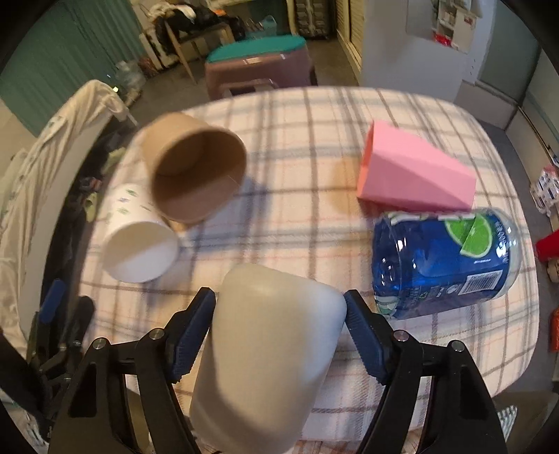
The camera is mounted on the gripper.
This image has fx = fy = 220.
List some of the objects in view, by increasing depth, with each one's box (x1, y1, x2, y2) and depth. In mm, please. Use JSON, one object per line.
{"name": "white paper cup", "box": [102, 184, 179, 283], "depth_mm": 149}
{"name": "brown paper cup", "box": [142, 112, 246, 224], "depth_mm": 223}
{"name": "plastic stool", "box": [205, 35, 313, 100], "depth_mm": 456}

